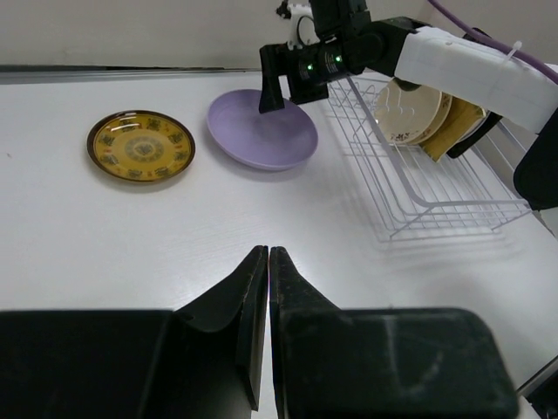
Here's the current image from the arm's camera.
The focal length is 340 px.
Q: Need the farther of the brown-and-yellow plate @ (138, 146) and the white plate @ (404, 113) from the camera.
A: The more distant is the white plate.
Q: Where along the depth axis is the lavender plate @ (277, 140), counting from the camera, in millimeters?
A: It's about 606 millimeters away.
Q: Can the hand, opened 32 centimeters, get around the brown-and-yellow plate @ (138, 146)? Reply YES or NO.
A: YES.
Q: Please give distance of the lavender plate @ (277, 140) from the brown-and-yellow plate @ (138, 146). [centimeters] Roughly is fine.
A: Roughly 23 centimeters in a straight line.
